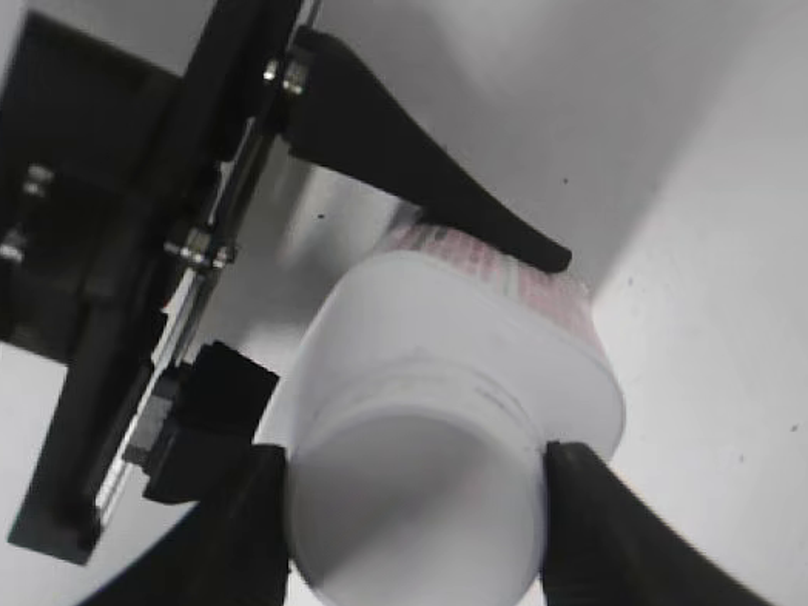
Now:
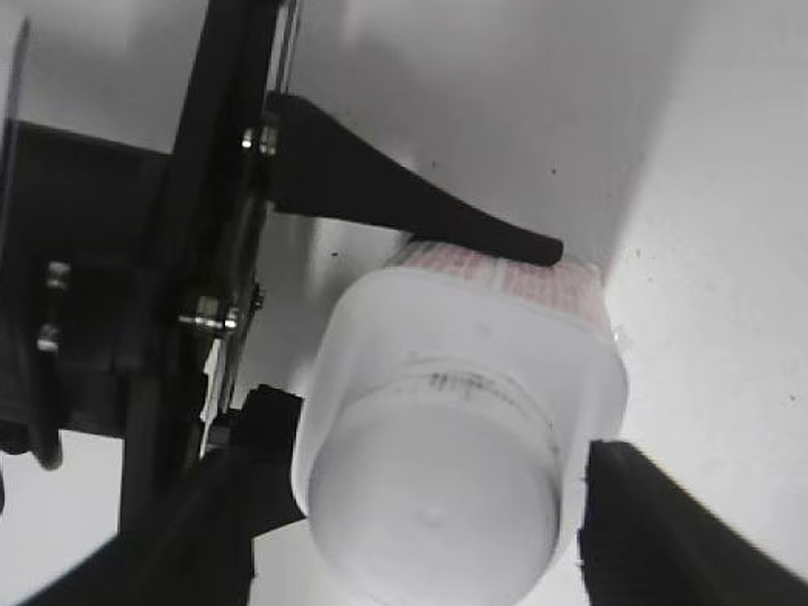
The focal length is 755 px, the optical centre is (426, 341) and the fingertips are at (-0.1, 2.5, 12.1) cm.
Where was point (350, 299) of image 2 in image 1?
[357, 277]
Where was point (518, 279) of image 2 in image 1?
[530, 290]
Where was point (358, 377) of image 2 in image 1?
[352, 362]
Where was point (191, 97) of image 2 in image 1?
[219, 14]
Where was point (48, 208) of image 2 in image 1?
[39, 105]
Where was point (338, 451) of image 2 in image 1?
[325, 442]
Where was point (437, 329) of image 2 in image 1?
[446, 328]
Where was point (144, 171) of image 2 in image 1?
[150, 86]
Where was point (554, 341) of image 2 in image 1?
[562, 363]
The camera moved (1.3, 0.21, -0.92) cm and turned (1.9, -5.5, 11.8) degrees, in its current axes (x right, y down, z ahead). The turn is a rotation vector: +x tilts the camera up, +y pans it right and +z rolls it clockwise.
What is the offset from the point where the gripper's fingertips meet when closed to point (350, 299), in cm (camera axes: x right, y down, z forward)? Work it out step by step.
Match in image 1: (357, 277)
Lens distortion: small
Corrected for the turn = (357, 277) rotated by (-1.9, 5.5, -11.8) degrees = (420, 310)
Parallax in x = 420 - 350 = 70 px
Pixels from centre = 420 - 426 = -6 px
Depth = (focal length * move right - pixels from centre * move ahead) / parallax = (755 * 1.3 - (-6) * (-0.92)) / 70 = (981.5 - 5.52) / 70 = 975.98 / 70 = 13.9 cm
Right of the camera = (x - centre x) * depth / focal length = (350 - 426) * 13.9 / 755 = -1.4 cm
Down from the camera = (y - centre y) * depth / focal length = (299 - 341) * 13.9 / 755 = -0.8 cm
From the fingertips = (right, down, depth) - fingertips = (-1.4, -0.8, 13.9) - (-0.1, 2.5, 12.1) = (-1.3, -3.3, 1.8) cm
Between the fingers? no
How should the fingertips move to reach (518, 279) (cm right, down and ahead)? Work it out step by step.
Match in image 1: (530, 290)
Lens distortion: small
Corrected for the turn = (530, 290) rotated by (-1.9, 5.5, -11.8) degrees = (594, 286)
Parallax in x = 594 - 518 = 76 px
Pixels from centre = 594 - 426 = 168 px
Depth = (focal length * move right - pixels from centre * move ahead) / parallax = (755 * 1.3 - 168 * (-0.92)) / 76 = (981.5 - (-154.56)) / 76 = 1136.06 / 76 = 14.9 cm
Right of the camera = (x - centre x) * depth / focal length = (518 - 426) * 14.9 / 755 = 1.8 cm
Down from the camera = (y - centre y) * depth / focal length = (279 - 341) * 14.9 / 755 = -1.2 cm
From the fingertips = (right, down, depth) - fingertips = (1.8, -1.2, 14.9) - (-0.1, 2.5, 12.1) = (1.9, -3.7, 2.8) cm
Between the fingers? no
